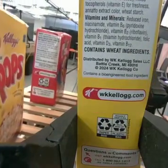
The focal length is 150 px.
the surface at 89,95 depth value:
83 millimeters
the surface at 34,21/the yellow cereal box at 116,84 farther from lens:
the surface at 34,21
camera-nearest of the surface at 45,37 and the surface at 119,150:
the surface at 119,150
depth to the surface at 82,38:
77 millimeters
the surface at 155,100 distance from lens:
548 millimeters
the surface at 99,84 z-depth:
81 millimeters
